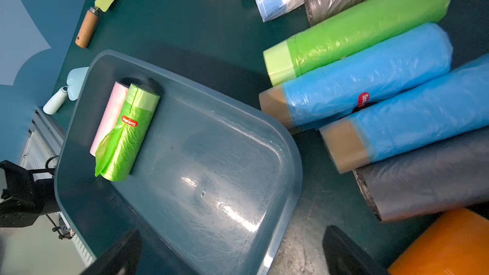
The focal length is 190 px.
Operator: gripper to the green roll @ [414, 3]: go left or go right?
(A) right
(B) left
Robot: (A)
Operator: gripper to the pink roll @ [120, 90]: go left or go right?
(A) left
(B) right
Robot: (A)
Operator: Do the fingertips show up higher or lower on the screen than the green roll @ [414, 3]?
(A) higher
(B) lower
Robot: (B)
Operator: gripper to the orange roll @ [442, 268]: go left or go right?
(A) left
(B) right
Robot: (B)
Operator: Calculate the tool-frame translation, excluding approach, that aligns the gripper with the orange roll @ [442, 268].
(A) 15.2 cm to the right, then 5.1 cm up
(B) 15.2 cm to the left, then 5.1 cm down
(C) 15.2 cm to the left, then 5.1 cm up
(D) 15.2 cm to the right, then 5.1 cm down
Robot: (D)
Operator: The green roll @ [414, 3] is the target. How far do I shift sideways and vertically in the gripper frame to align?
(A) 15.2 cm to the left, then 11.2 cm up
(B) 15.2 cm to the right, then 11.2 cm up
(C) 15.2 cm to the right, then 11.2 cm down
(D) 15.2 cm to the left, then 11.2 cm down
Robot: (B)
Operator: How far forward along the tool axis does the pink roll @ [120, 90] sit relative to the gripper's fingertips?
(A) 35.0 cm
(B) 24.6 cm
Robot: (B)
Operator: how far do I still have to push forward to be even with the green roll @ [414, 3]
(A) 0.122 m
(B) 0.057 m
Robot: (A)
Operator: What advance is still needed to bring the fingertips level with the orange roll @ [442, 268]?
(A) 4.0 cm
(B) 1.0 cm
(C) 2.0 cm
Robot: (C)
